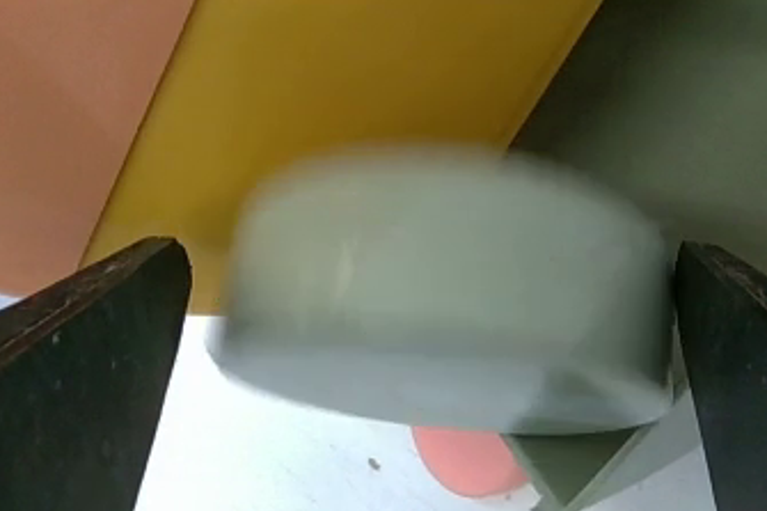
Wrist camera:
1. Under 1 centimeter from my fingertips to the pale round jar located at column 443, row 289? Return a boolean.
false
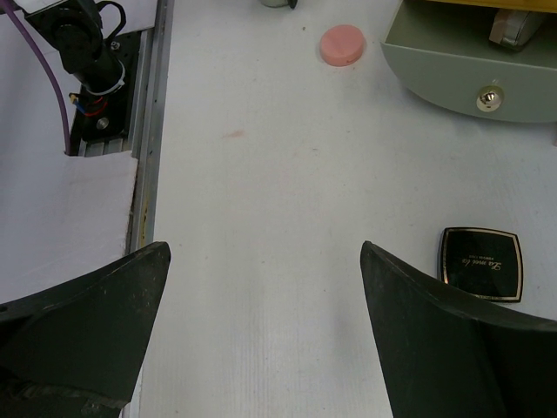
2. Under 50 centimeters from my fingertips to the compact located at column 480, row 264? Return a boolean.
true
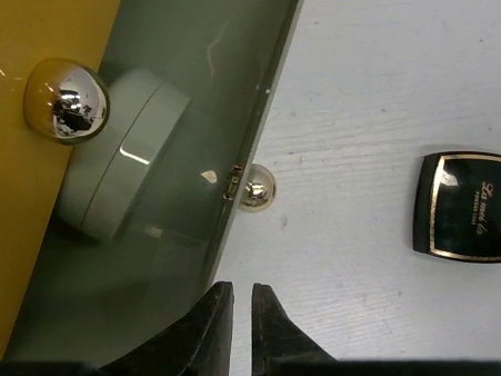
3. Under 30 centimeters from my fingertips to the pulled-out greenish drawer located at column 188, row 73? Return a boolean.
true
